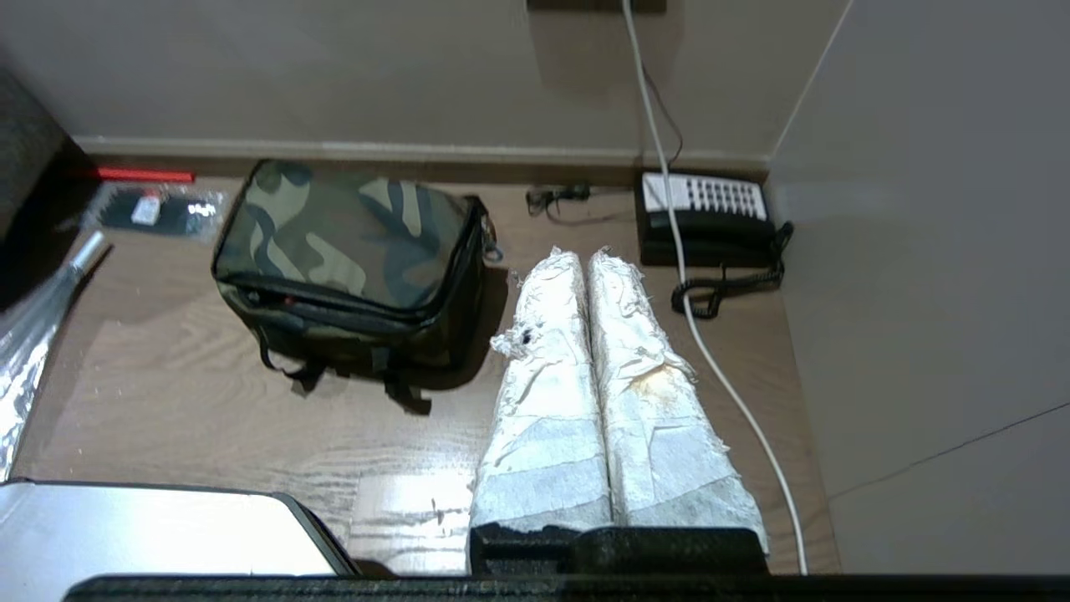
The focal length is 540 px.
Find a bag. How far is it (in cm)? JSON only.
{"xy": [347, 262], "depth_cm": 66.0}
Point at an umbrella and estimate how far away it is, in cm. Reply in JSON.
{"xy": [31, 320], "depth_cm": 78.7}
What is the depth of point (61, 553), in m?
0.42
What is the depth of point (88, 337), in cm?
80.2
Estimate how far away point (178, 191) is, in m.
0.93
